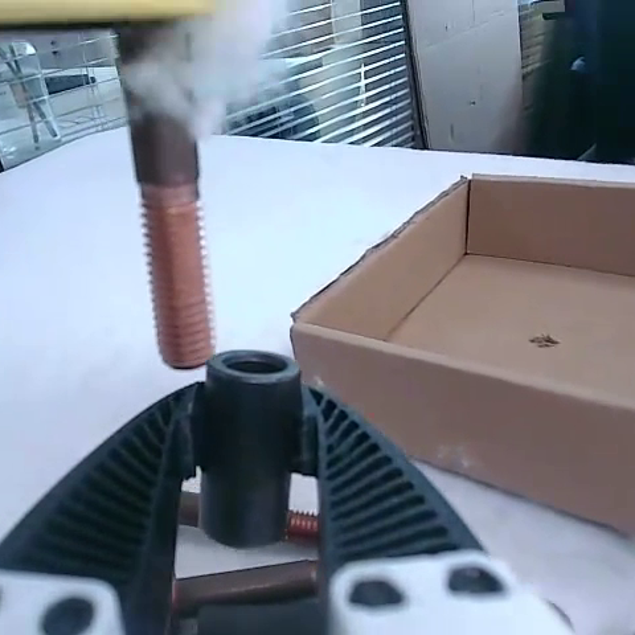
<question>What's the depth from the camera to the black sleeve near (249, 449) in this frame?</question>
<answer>11.5 centimetres</answer>
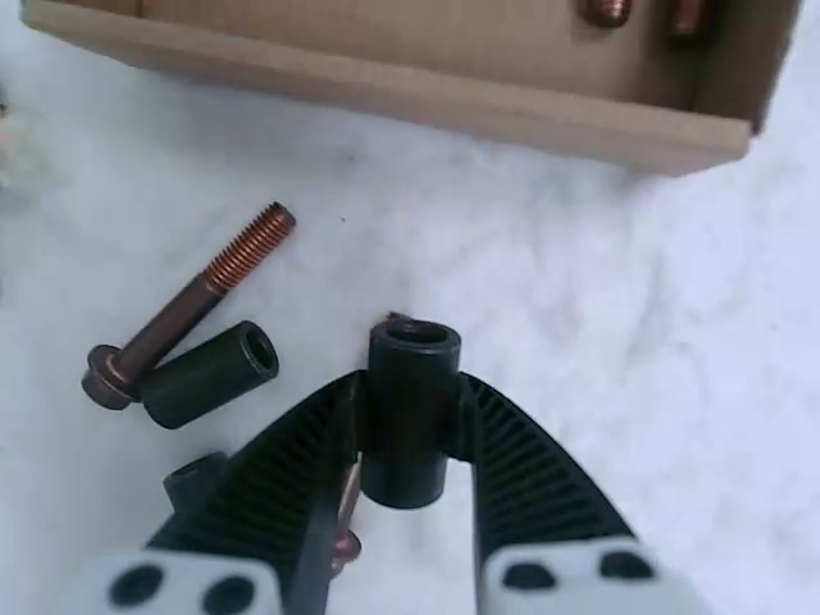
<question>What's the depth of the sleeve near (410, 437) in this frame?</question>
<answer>12.0 centimetres</answer>
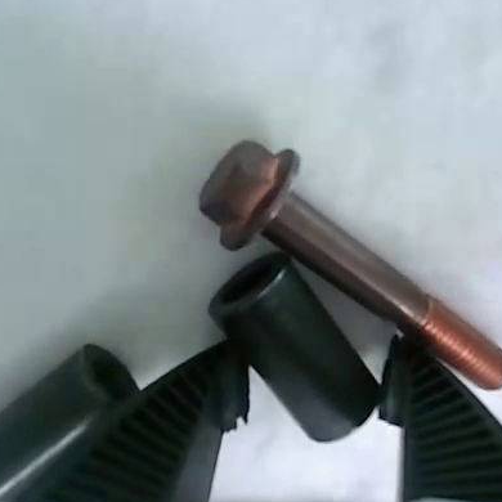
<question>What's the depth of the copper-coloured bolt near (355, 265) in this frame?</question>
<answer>11.1 centimetres</answer>
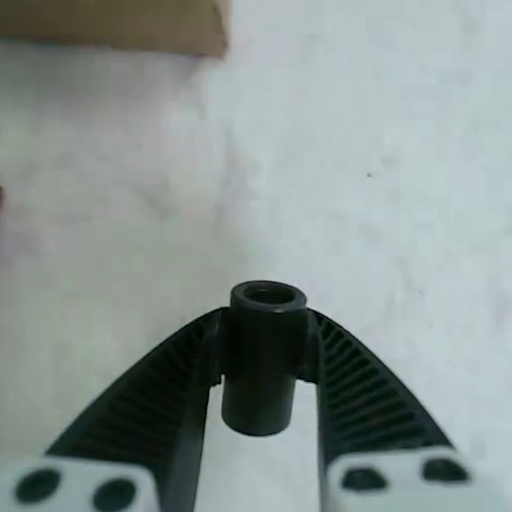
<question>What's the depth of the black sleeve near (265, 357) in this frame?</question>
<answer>11.6 centimetres</answer>
